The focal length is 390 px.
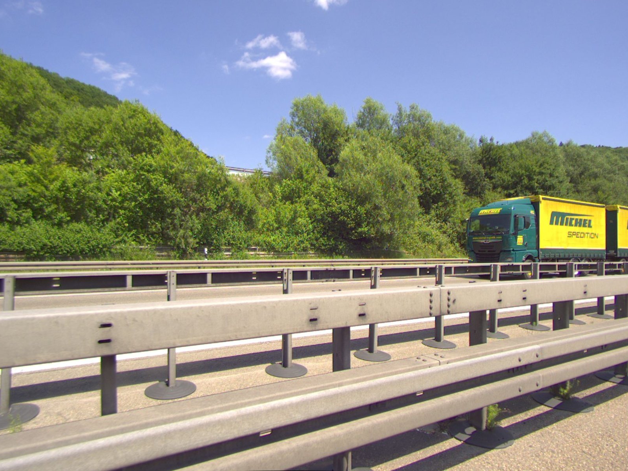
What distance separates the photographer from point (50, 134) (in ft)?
80.6

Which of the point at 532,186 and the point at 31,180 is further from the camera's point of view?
the point at 532,186

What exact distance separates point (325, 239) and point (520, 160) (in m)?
33.1

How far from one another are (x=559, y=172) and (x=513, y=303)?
2294 inches

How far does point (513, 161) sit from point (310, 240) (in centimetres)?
3168

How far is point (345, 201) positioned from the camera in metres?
27.3

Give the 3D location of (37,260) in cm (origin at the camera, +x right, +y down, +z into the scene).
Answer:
(-1114, 94, 1502)

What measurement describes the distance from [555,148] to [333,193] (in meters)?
50.1

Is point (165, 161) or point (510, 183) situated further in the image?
point (510, 183)

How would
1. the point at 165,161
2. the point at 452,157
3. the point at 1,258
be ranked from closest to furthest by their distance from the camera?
the point at 1,258
the point at 165,161
the point at 452,157

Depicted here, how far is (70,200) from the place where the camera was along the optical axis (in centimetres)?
1851

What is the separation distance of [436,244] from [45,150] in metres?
29.9

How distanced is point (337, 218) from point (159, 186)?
12.4 meters

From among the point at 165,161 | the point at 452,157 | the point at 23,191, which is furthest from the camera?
the point at 452,157

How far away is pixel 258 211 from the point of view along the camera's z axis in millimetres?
25508

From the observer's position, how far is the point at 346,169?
104ft

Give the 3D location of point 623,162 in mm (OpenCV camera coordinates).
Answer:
(49648, -11268, 64691)

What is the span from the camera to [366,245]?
102 ft

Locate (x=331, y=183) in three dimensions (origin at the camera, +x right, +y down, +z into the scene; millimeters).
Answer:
(1335, -3853, 30244)

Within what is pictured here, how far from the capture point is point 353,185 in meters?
28.2

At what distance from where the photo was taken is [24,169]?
765 inches

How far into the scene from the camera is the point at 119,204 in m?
21.0

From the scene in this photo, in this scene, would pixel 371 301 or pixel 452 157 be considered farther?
pixel 452 157
